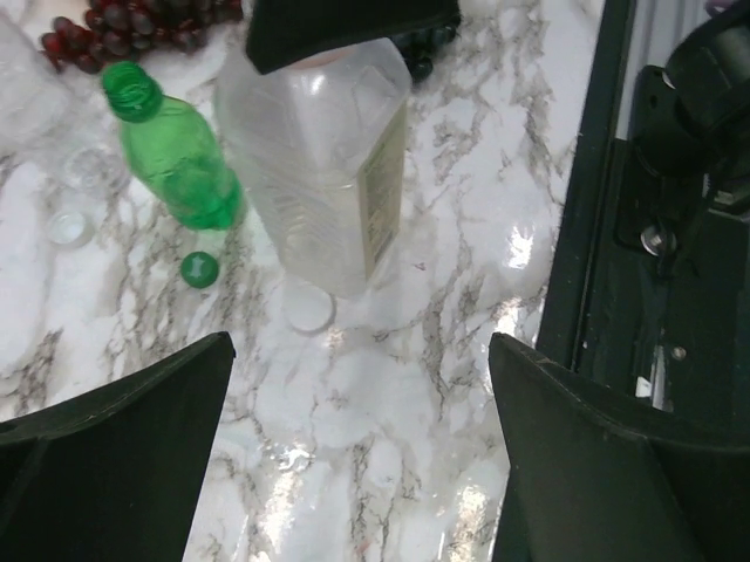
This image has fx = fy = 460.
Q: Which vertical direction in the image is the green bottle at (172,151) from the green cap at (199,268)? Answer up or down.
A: up
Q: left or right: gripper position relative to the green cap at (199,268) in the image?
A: right
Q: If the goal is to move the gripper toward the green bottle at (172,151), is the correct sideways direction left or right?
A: left
